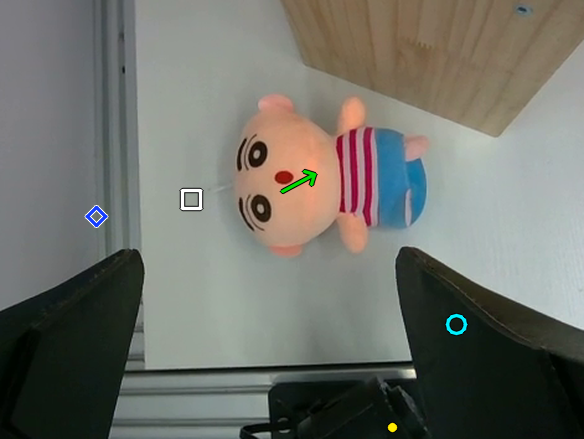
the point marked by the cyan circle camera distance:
102 mm
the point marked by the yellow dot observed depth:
308 mm
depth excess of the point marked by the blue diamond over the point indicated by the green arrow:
152 mm
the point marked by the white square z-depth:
502 mm
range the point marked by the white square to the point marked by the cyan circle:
426 mm
